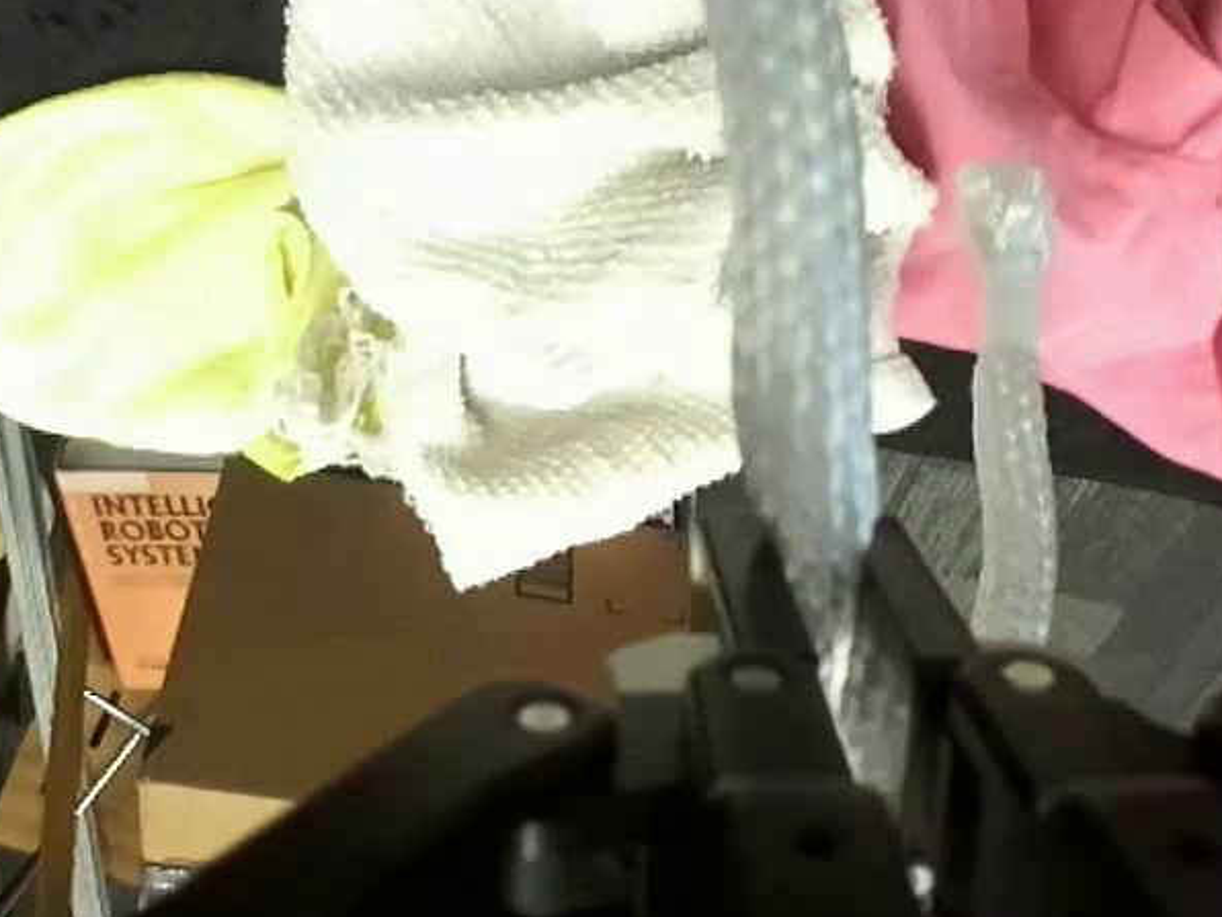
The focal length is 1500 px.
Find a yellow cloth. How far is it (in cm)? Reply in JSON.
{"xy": [111, 210], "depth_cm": 46.6}
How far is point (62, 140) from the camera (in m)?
0.461
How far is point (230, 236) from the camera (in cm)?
45.8
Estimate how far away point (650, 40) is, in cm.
35.1
